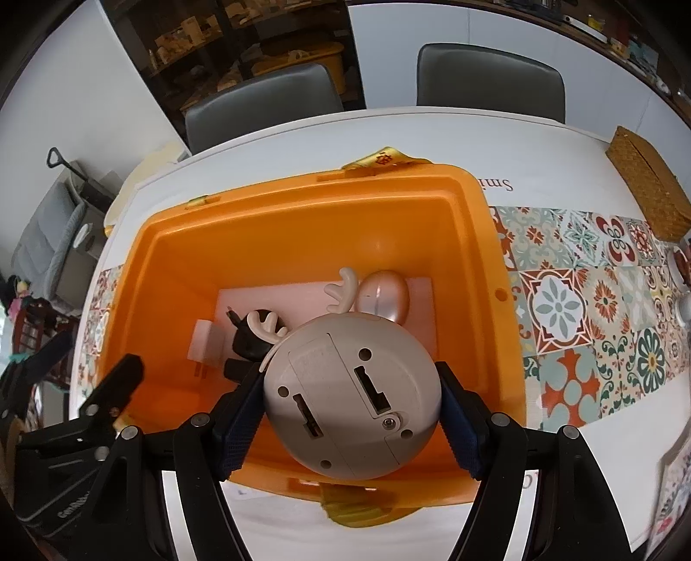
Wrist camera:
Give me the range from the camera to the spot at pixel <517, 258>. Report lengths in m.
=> 0.276 metres.
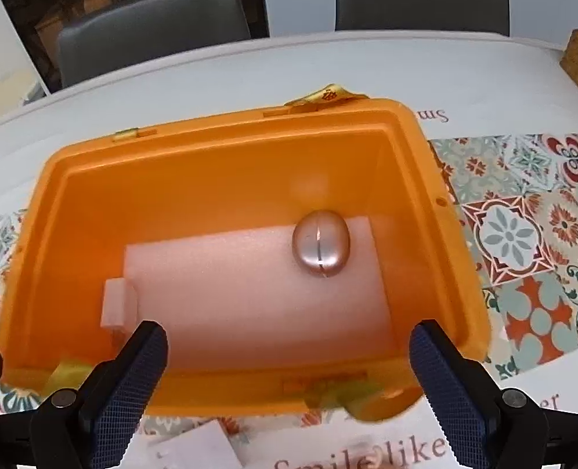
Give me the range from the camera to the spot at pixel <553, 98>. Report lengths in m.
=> 0.465 metres.
